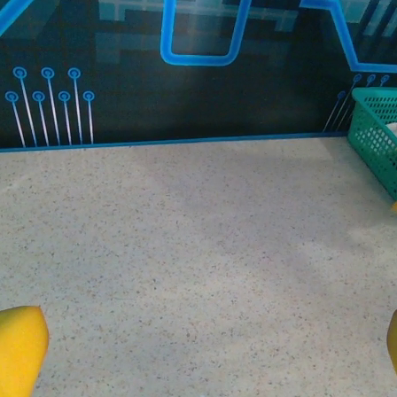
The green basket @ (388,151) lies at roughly 25 inches from the camera.
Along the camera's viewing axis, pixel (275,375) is 16 inches out.
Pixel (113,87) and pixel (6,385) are 21 inches apart.
